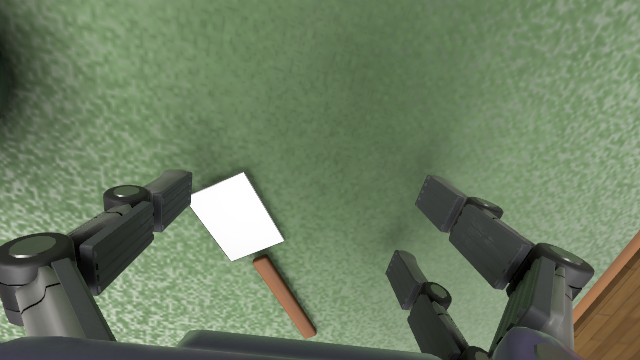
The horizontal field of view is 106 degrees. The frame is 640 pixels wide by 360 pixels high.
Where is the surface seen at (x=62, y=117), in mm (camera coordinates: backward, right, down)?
(-139, -146, -36)

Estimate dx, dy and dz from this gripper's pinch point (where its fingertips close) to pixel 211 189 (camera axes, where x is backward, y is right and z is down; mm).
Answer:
(-10, -60, -11)

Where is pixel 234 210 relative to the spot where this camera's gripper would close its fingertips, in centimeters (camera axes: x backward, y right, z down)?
(-1.7, -4.8, 0.3)

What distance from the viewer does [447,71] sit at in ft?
0.465

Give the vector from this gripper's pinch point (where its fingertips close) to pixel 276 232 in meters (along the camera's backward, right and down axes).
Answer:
(-0.026, -0.022, 0.020)

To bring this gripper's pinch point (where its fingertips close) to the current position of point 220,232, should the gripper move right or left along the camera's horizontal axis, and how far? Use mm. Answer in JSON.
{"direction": "left", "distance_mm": 60}

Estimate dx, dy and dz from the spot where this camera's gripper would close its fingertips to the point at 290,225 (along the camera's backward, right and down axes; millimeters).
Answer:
(-29, -12, 15)

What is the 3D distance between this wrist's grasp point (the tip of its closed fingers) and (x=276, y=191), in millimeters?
29

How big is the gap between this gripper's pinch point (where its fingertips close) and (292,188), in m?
0.023

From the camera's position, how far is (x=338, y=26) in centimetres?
13.0

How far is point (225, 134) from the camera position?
0.148m

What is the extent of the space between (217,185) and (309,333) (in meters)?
0.149

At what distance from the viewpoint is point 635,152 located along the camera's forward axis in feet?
0.554

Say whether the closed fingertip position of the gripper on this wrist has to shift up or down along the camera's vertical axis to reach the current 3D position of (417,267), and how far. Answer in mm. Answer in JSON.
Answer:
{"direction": "down", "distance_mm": 36}

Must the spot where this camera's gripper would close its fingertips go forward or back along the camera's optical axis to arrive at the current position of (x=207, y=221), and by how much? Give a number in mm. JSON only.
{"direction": "forward", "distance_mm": 19}

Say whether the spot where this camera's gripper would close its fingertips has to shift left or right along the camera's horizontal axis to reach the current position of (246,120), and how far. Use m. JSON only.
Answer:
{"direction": "left", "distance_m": 0.035}

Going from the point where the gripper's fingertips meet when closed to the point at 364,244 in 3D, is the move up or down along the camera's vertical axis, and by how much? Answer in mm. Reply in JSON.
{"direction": "down", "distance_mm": 31}

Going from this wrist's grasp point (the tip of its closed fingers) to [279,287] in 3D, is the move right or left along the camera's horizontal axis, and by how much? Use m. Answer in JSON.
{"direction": "left", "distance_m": 0.022}

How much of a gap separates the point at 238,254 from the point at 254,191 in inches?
2.09

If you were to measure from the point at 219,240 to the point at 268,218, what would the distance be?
1.54 inches
